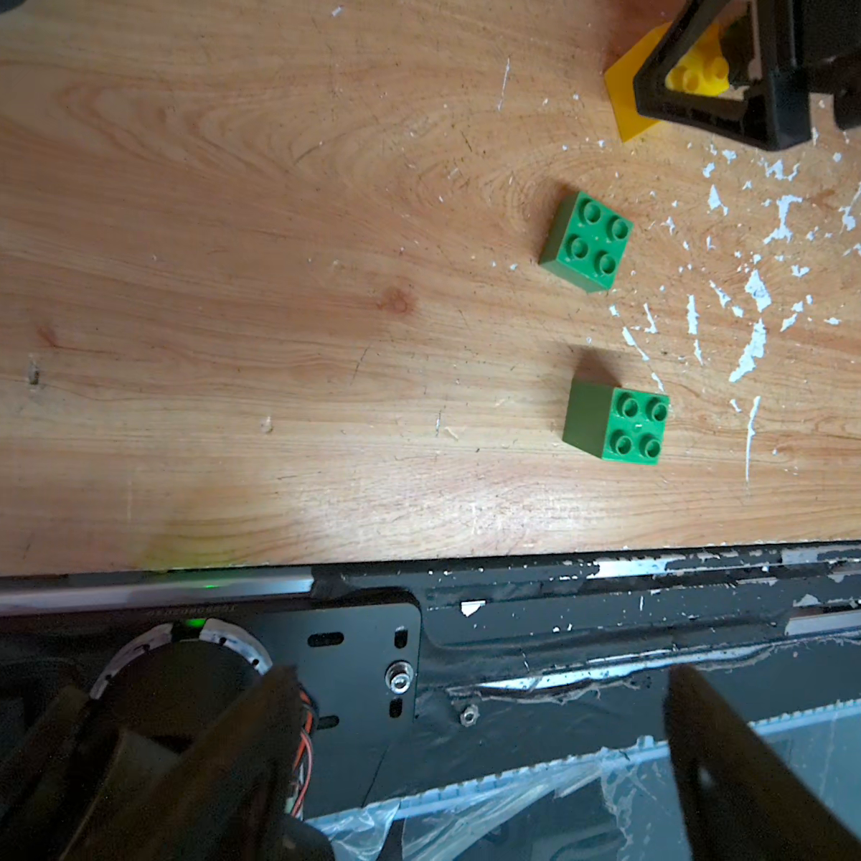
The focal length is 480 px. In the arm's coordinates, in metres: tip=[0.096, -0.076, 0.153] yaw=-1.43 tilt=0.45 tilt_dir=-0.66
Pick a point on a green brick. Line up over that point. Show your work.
Green brick: at (588, 237)
Going straight down, the gripper lands at: (382, 485)
Error right in the picture ≈ 0.095 m
Error up in the picture ≈ 0.105 m
Picture right, in the arm's axes = (cos(yaw), sin(yaw)) = (cos(-1.43), sin(-1.43)) = (0.140, -0.990)
Picture up, in the arm's axes = (-sin(yaw), cos(yaw)) = (0.990, 0.140)
Move = error right × picture right + error up × picture up = 0.095 × (0.140, -0.990) + 0.105 × (0.990, 0.140) = (0.117, -0.079) m
Target = tip + move = (0.096, -0.076) + (0.117, -0.079) = (0.213, -0.155) m
Distance to move = √(0.117² + (-0.079)²) = 0.141 m
Already lined up (within 0.02 m)? 0.141 ≥ 0.02, so no
